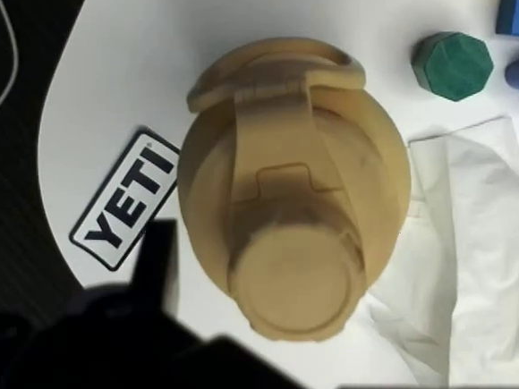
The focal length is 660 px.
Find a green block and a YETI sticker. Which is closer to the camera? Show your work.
Green block: at (453, 66), depth ≈ 38.8 cm
YETI sticker: at (139, 184), depth ≈ 46.4 cm
Depths: 38.8 < 46.4
Closer to the camera: green block
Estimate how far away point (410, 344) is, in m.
0.453
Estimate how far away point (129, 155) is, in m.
0.459
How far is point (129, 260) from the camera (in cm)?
47.6
